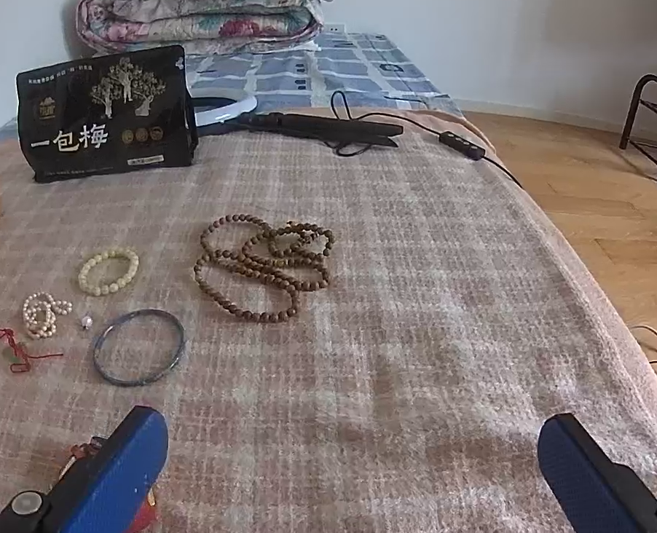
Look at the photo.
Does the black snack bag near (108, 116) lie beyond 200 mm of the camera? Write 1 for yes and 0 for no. 1
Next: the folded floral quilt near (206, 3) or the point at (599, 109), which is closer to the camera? The folded floral quilt near (206, 3).
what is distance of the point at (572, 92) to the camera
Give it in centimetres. 172.7 cm.
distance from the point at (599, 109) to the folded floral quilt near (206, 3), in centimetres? 177.3 cm.
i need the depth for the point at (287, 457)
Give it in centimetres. 23.4 cm.
